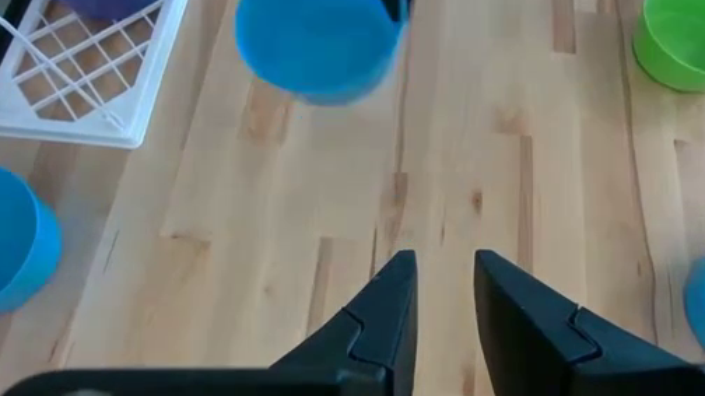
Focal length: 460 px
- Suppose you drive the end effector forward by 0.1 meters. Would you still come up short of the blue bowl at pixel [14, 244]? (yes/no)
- yes
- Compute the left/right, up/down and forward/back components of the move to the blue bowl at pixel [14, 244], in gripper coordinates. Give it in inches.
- left 12.7 inches, then down 4.1 inches, then forward 8.8 inches
